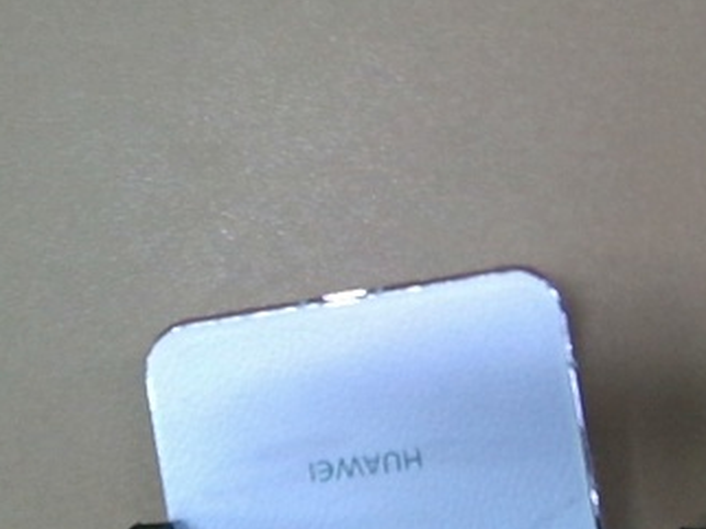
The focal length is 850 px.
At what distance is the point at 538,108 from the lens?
0.523 ft

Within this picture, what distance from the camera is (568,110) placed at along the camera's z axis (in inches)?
6.22

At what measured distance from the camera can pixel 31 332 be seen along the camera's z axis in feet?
0.585

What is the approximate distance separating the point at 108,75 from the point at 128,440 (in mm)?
72

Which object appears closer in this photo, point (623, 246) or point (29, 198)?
point (623, 246)

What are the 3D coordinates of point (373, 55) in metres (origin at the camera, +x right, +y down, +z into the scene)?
(0.004, -0.041, 0.166)

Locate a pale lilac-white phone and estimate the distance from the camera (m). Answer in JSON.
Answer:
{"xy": [382, 510], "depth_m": 0.148}

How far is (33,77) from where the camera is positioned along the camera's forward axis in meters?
0.180

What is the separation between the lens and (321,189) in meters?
0.167

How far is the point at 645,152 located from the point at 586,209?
1.6cm

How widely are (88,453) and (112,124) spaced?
0.064 meters

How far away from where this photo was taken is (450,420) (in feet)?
0.481

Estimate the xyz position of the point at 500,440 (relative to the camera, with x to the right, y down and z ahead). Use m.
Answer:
(0.026, 0.030, 0.145)

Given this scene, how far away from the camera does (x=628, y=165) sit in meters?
0.155

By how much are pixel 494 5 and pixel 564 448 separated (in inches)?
3.33

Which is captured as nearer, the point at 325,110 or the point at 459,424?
the point at 459,424

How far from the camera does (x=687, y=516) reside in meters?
0.151
